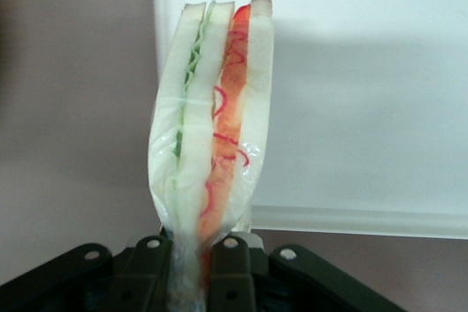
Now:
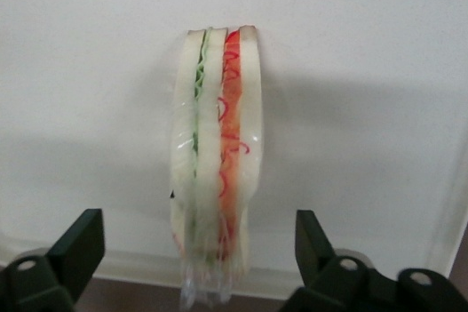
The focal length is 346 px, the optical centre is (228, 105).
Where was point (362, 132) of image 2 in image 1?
out of view
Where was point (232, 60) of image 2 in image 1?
moved
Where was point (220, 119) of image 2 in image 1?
moved
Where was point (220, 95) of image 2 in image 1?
moved
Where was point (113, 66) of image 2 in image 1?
[297, 44]
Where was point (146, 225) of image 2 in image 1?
[319, 181]
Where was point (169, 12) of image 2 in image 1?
out of view
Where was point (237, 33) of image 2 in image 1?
moved
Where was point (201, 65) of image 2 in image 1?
moved
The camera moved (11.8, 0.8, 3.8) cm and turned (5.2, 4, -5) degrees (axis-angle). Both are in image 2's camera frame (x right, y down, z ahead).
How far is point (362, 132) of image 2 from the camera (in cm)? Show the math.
In image 1: out of view, so can't triangulate
Estimated depth ≈ 24.5 cm
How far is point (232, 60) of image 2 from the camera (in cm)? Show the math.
In image 1: it moved, so can't triangulate
Estimated depth ≈ 18.7 cm
